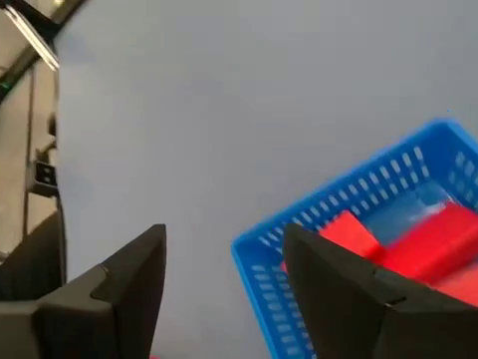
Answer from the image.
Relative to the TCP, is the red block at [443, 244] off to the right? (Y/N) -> Y.
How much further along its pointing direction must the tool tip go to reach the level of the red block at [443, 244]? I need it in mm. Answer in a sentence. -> The remaining forward travel before the fingers are even with the red block at [443, 244] is 70 millimetres.
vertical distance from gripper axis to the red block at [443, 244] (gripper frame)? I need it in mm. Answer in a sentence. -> In the tool frame, the red block at [443, 244]'s up/down displacement from the approach line is 47 millimetres down.
